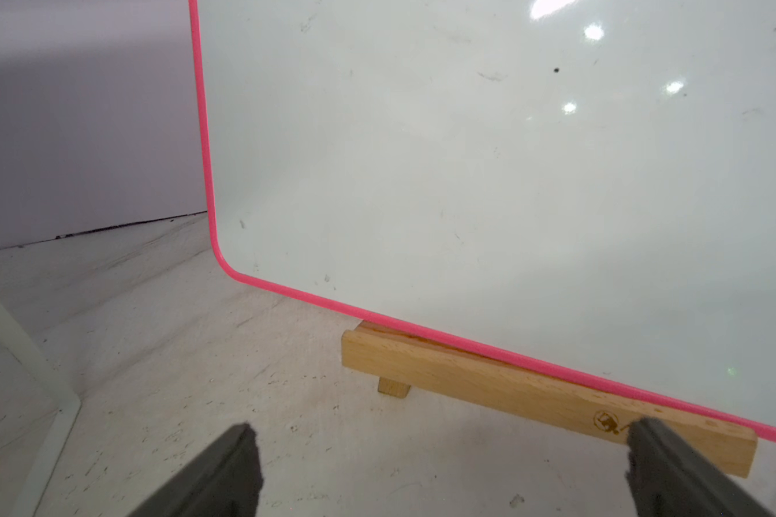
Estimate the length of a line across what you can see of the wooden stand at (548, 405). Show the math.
Physical span ≈ 19.2 cm
Edge pixels: (341, 348), (752, 462)
Span in the image = √((752 − 341)² + (462 − 348)²) = 427 px
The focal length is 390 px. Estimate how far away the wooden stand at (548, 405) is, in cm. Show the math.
Depth = focal length × physical span / span in the image = 390 × 19.2 / 427 = 17.5 cm
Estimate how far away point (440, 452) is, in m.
0.217
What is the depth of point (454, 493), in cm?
20.0
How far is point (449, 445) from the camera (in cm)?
22.0
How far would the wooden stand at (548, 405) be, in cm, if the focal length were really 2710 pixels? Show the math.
Depth = focal length × physical span / span in the image = 2710 × 19.2 / 427 = 121.9 cm
